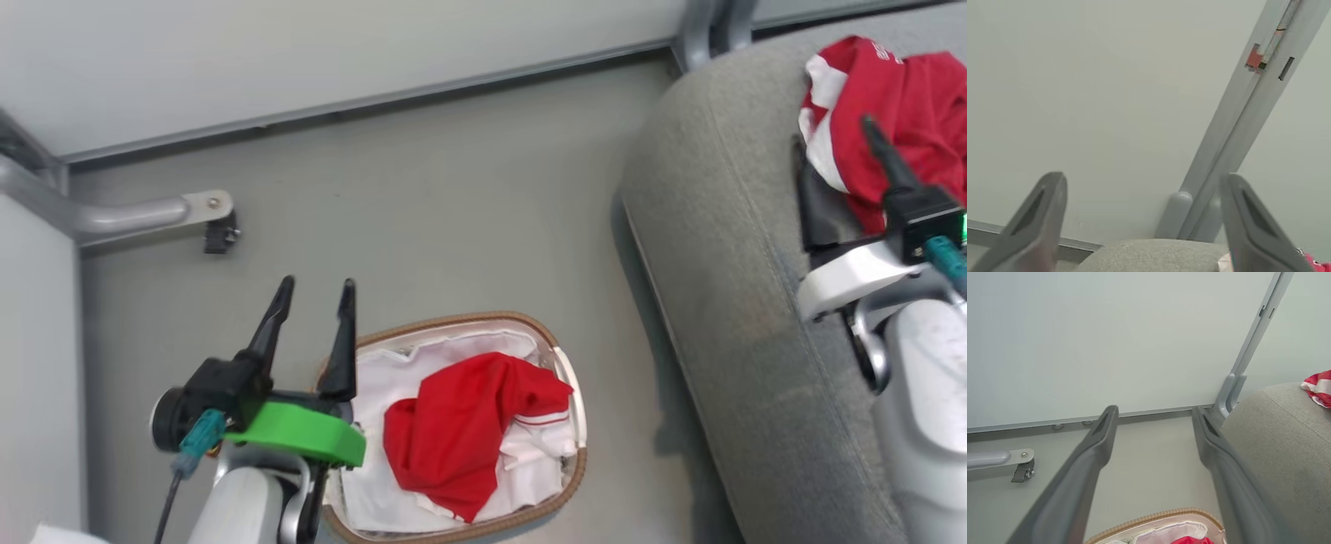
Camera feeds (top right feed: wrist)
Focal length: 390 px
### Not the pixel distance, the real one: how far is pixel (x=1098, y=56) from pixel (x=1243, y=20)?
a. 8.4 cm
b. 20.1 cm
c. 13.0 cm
b

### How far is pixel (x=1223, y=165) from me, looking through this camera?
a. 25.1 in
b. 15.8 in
a

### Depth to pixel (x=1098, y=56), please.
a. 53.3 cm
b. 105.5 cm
a

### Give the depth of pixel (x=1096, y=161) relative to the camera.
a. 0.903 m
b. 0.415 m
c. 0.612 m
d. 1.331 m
c

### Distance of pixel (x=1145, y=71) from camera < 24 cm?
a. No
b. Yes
a

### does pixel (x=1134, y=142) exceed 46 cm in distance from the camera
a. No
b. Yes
b

